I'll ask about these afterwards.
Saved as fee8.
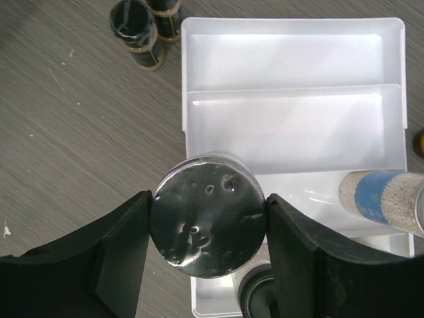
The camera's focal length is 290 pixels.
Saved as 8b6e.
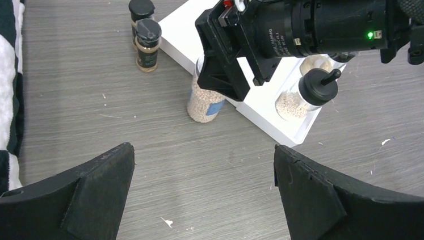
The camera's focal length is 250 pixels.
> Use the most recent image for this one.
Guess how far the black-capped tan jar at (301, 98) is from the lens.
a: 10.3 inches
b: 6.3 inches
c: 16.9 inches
c
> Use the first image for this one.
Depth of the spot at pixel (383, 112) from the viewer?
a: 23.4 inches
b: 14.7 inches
b
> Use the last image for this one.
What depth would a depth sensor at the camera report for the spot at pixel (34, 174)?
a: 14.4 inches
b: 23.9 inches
a
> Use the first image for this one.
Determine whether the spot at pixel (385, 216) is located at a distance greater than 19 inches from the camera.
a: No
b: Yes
a
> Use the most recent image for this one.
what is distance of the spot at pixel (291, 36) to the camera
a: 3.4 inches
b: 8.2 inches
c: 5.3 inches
b
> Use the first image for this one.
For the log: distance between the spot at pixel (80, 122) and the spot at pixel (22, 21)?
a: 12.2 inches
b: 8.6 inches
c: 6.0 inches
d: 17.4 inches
c
